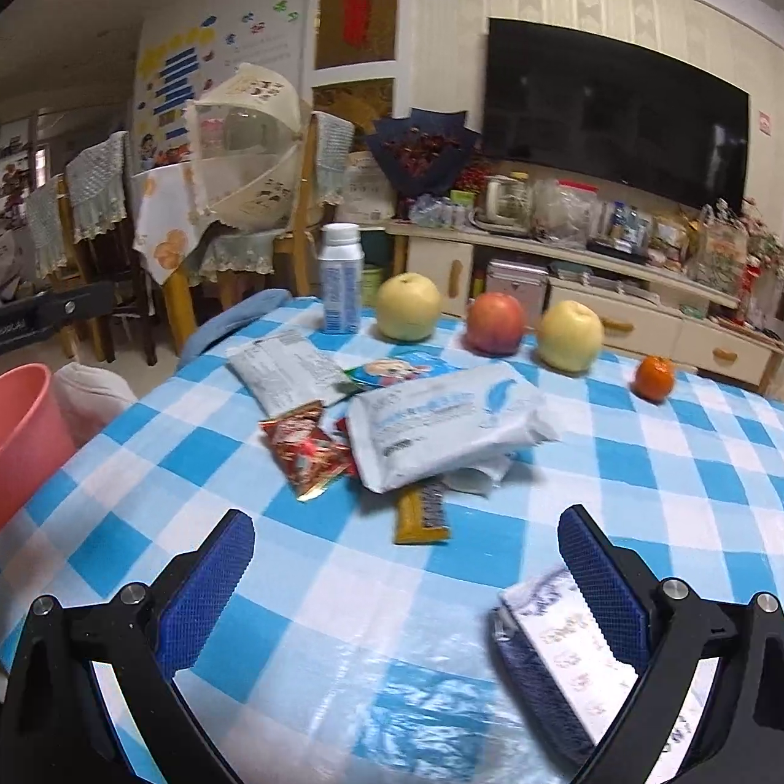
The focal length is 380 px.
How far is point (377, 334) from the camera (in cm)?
46.9
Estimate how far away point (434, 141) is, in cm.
122.9
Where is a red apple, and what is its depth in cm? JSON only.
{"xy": [496, 317], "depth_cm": 40.3}
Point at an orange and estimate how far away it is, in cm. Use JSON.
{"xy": [653, 380], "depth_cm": 35.6}
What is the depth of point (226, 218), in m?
1.120
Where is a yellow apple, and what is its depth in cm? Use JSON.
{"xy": [407, 300], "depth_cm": 42.0}
